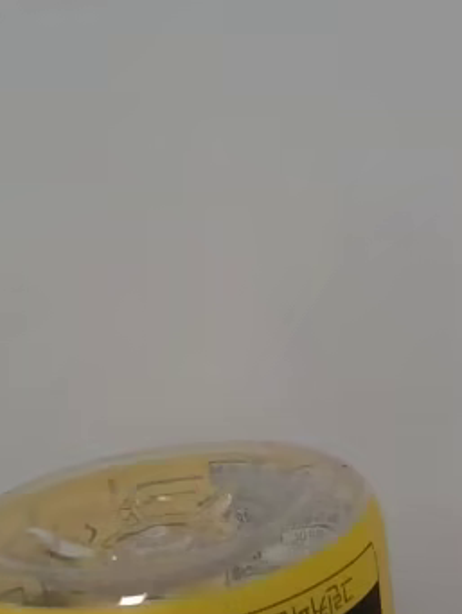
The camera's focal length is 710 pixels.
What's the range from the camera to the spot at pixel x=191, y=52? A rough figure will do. 22 centimetres
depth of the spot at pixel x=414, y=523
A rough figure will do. 22 centimetres
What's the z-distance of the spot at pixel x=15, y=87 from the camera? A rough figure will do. 23 centimetres
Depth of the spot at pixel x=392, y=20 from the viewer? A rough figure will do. 21 centimetres
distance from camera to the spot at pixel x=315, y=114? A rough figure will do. 21 centimetres
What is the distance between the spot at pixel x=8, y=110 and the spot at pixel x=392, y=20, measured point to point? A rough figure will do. 12 centimetres
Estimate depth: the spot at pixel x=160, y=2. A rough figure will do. 22 centimetres
